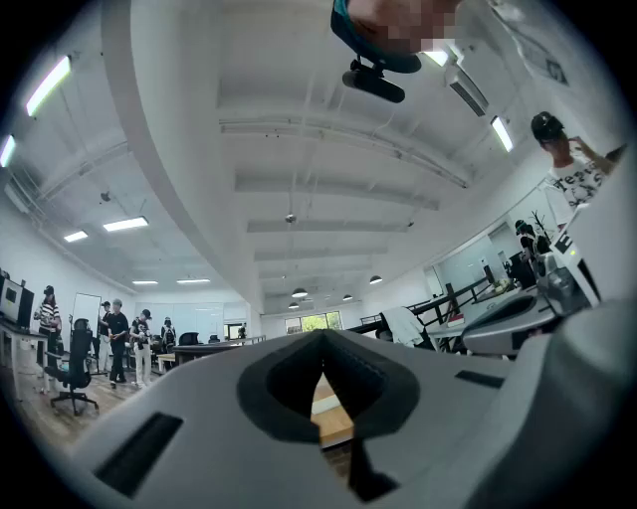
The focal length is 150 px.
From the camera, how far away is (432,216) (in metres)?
3.94

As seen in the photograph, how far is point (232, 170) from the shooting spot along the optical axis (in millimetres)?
2191

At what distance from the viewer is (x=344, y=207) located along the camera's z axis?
11.626ft

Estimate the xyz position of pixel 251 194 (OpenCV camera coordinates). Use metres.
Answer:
(-1.351, -1.214, 2.749)

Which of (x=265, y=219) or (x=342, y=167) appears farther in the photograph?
(x=265, y=219)

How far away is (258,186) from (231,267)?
66.32 inches

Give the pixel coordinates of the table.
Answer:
(331, 419)

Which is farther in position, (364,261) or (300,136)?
(364,261)

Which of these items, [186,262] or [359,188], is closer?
[359,188]

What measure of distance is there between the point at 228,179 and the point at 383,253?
17.057 ft

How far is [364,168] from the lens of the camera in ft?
8.51

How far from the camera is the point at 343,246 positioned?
195.79 inches

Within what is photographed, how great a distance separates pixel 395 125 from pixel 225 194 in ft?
9.49

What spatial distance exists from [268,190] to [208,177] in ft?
3.82

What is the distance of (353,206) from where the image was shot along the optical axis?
3.53 metres

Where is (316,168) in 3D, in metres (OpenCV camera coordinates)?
(-0.047, -1.558, 2.487)

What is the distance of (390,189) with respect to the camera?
3.13m

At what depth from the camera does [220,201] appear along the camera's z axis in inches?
80.19
